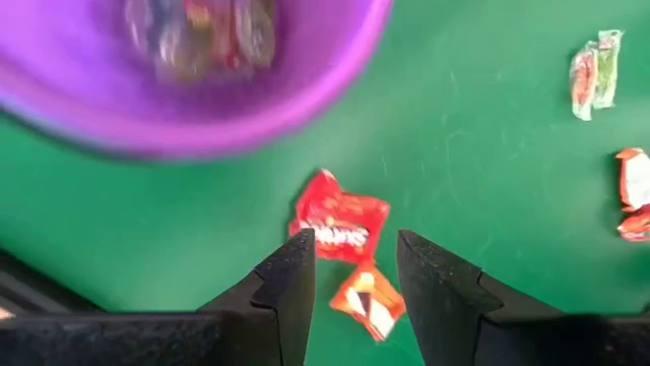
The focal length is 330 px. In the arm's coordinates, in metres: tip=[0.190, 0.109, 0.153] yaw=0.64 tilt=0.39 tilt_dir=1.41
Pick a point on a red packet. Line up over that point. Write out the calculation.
Red packet: pixel (346, 217)
Spot straight below the gripper: (284, 194)
Offset right in the image ≈ 0.049 m
Offset up in the image ≈ -0.019 m
Image right, in the arm's axes = (cos(yaw), sin(yaw)) = (cos(0.64), sin(0.64)) = (0.802, 0.597)
Image up, in the arm's axes = (-sin(yaw), cos(yaw)) = (-0.597, 0.802)
Move = offset right · image right + offset up · image up = 0.049 · (0.802, 0.597) + (-0.019) · (-0.597, 0.802) = (0.051, 0.014) m
Goal = tip + move = (0.190, 0.109) + (0.051, 0.014) = (0.241, 0.123) m
Distance to move = √(0.051² + 0.014²) = 0.053 m
Lined up before the move (within 0.02 m)? 0.053 ≥ 0.02, so no
